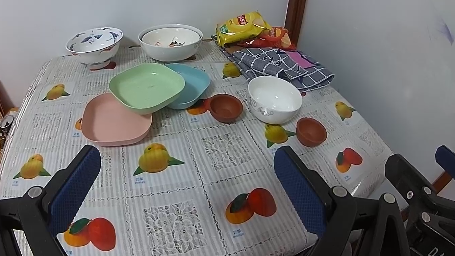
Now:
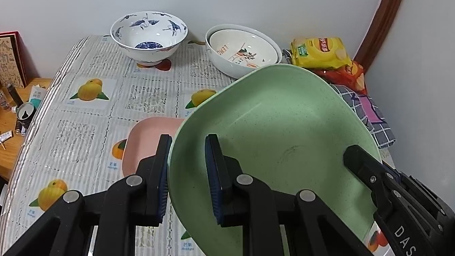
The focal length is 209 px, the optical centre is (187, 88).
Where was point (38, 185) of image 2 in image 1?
[20, 162]
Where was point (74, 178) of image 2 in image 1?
[48, 150]
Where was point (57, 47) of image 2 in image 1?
[27, 74]
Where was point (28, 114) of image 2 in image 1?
[9, 122]
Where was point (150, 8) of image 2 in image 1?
[95, 25]
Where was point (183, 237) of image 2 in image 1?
[135, 173]
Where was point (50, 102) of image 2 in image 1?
[26, 107]
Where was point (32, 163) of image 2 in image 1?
[15, 148]
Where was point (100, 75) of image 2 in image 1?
[62, 82]
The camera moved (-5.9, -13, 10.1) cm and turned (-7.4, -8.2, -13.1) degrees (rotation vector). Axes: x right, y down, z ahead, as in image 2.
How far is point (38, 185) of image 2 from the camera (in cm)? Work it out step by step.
In image 1: (20, 162)
Lens distortion: too large to triangulate
Estimated depth ≈ 25.2 cm
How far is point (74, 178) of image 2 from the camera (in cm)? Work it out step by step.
In image 1: (48, 150)
Lens distortion: too large to triangulate
Estimated depth ≈ 27.9 cm
